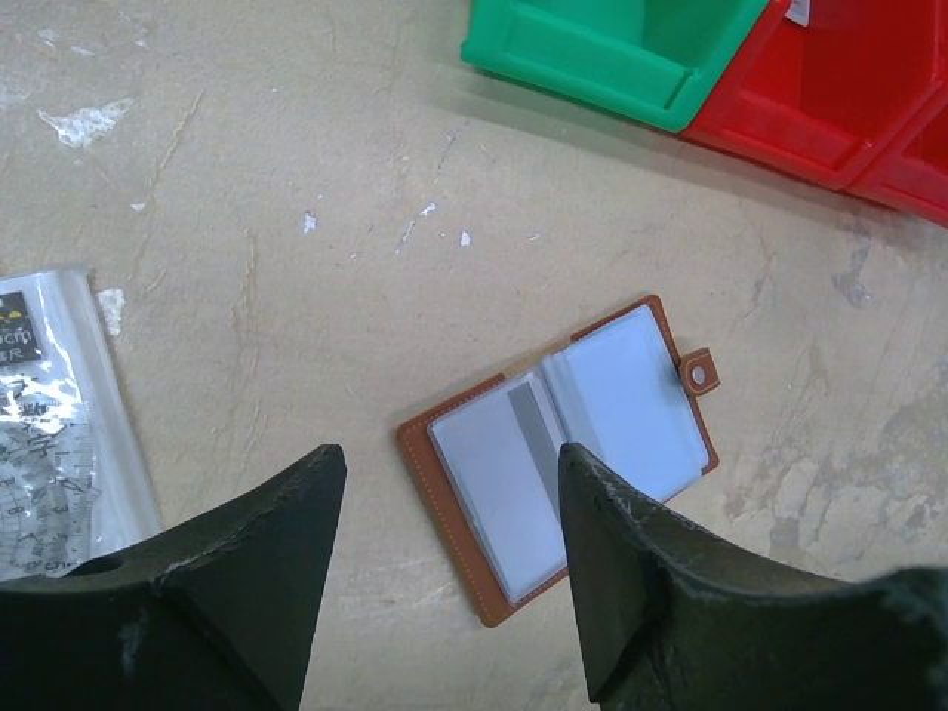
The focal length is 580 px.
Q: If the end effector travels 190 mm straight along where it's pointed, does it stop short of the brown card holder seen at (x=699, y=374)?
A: No.
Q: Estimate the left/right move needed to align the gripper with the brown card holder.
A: Right by 123 mm.
